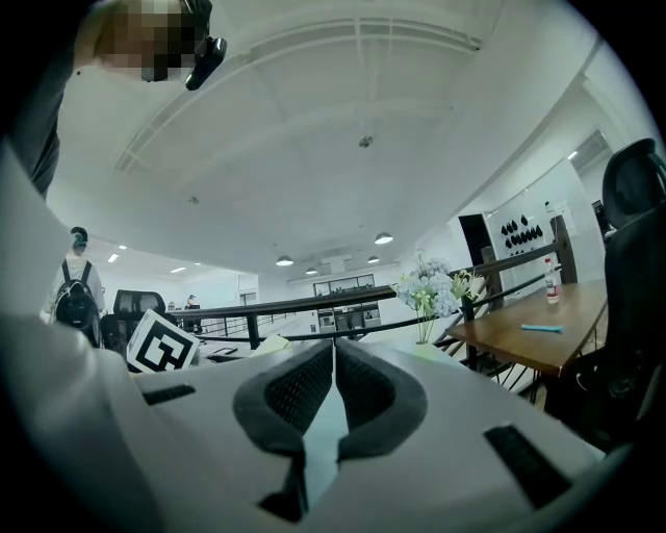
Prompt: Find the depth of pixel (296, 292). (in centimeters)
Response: around 734.6 centimeters

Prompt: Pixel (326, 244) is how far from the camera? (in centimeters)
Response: around 569.5 centimeters

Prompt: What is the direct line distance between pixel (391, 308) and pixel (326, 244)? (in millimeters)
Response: around 4035 millimeters

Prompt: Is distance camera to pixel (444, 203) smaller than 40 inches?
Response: no

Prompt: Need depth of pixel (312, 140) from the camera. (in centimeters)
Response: around 217.6 centimeters

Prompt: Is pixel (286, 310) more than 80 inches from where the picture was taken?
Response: no

